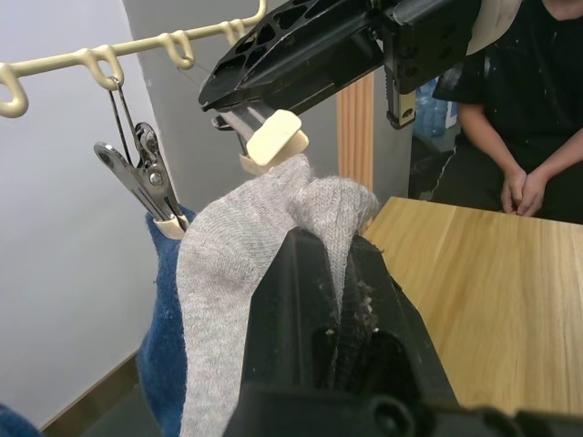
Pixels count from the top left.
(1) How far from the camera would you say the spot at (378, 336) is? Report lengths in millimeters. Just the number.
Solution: 63
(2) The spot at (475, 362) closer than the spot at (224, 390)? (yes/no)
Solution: no
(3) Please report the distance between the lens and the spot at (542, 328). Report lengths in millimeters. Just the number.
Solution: 322
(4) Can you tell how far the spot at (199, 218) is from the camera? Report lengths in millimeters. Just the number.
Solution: 112
